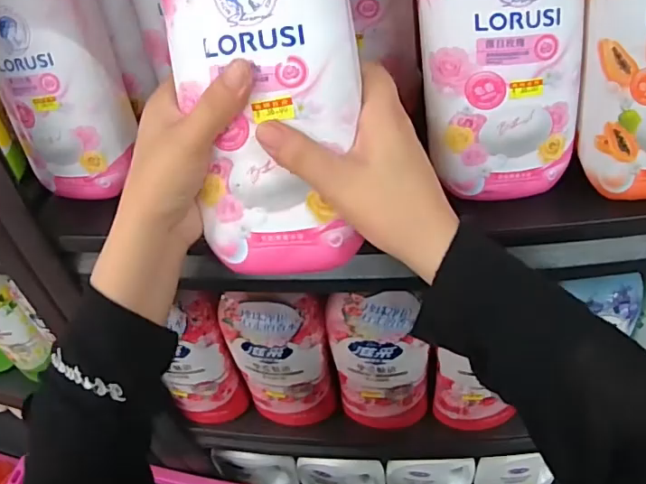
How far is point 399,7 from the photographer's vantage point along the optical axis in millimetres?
364

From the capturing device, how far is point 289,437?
70.4 centimetres

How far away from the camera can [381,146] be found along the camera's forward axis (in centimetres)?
28.3

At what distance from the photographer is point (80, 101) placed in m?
0.36

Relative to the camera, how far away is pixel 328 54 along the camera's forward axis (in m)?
0.27

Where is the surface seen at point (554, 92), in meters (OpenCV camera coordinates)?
(0.144, -0.085, 0.310)

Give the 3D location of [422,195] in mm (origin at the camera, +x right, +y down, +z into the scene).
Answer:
(51, -23, 283)

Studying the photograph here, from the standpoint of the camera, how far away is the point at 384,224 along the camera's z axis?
0.932ft

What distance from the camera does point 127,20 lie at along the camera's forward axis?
39.5 centimetres

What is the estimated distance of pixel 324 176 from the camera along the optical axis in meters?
0.28

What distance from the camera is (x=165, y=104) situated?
301 mm
